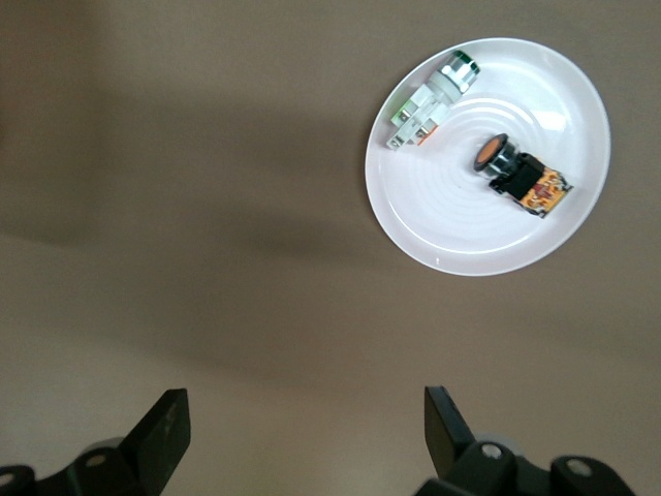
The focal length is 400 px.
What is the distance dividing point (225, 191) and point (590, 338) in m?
0.363

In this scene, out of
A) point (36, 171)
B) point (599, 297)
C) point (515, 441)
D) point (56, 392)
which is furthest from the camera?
point (56, 392)

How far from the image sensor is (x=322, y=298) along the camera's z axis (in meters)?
0.388

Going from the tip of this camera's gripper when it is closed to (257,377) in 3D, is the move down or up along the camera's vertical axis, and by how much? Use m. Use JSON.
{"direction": "down", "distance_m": 0.078}

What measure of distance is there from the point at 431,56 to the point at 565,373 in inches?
12.44

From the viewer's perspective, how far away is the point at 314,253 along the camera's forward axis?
1.228ft

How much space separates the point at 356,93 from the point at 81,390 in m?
0.453

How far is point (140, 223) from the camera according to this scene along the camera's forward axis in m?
0.386

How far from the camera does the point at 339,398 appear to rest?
424 mm

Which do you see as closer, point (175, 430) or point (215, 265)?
point (175, 430)

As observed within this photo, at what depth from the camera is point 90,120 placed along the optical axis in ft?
1.177

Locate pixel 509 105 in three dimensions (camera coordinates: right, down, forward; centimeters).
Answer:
(13.9, -11.3, 31.2)

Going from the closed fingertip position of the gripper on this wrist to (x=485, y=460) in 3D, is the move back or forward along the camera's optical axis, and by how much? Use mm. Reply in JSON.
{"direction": "back", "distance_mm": 64}

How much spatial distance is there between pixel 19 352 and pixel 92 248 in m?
0.179

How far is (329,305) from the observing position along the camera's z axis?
1.279 feet

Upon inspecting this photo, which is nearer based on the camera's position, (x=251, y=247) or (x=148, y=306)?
(x=251, y=247)

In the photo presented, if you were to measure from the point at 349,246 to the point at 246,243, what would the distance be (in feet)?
0.322

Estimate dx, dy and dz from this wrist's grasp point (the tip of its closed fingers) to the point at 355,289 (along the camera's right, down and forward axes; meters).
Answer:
(0.032, -0.022, 0.217)

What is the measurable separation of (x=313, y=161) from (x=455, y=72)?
5.20 inches

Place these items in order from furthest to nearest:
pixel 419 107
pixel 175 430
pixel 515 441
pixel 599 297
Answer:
pixel 515 441 → pixel 599 297 → pixel 419 107 → pixel 175 430

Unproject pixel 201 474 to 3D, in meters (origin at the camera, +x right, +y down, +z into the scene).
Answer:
(-0.161, 0.277, 0.487)

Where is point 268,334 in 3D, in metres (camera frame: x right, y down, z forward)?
(-0.066, 0.087, 0.409)

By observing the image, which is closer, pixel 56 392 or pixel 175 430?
pixel 175 430

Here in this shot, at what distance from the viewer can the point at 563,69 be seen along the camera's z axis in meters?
0.289

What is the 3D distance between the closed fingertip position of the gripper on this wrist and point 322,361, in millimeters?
253

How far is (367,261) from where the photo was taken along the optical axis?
0.371 meters

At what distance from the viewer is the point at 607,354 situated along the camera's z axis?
1.214 ft
